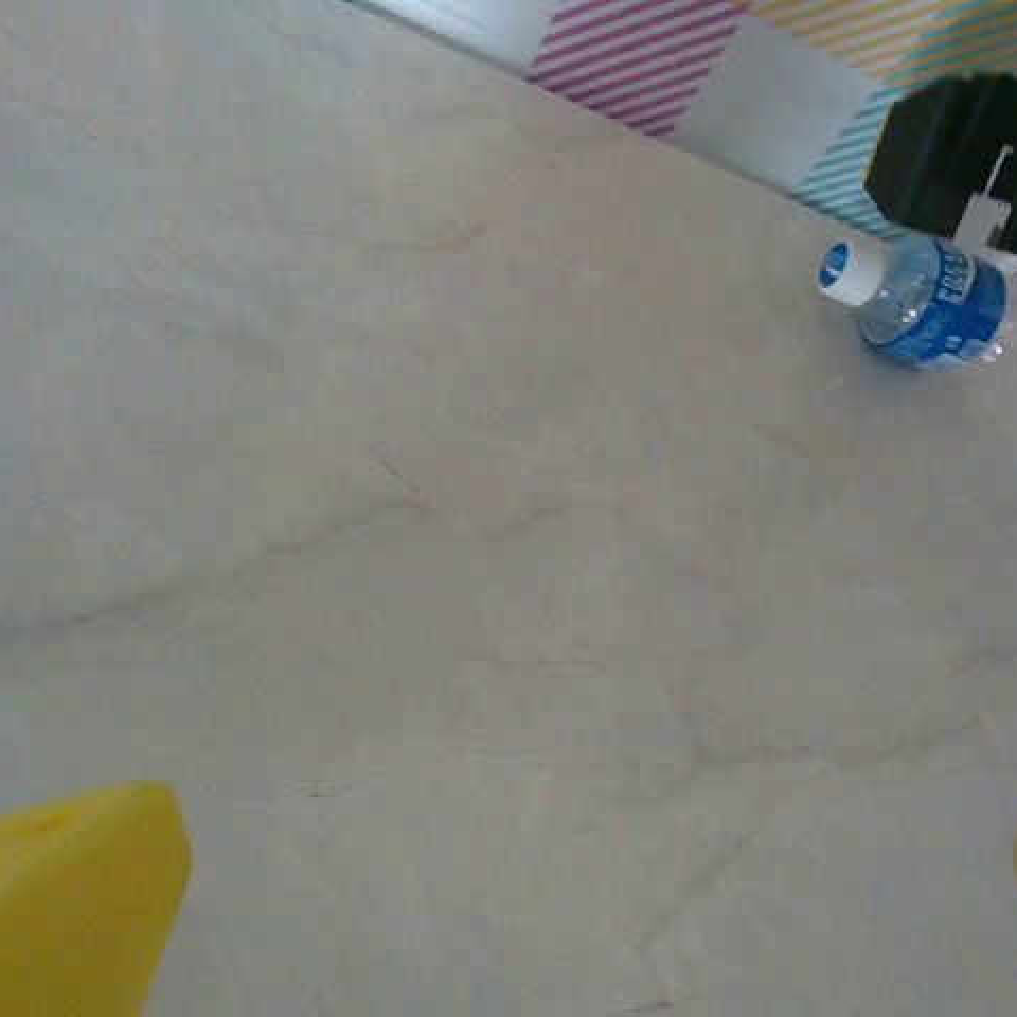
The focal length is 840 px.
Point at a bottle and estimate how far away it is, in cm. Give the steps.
Position in the image: (929, 301)
Edges: (842, 301), (1007, 301)
Size in the image = 1007 - 842 = 165 px
Real size ~ 8.6 cm
Depth = focal length * real size / size in the image = 840 * 8.6 / 165 = 43.8 cm
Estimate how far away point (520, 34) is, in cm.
42.9
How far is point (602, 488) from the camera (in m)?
0.341
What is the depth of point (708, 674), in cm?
32.3
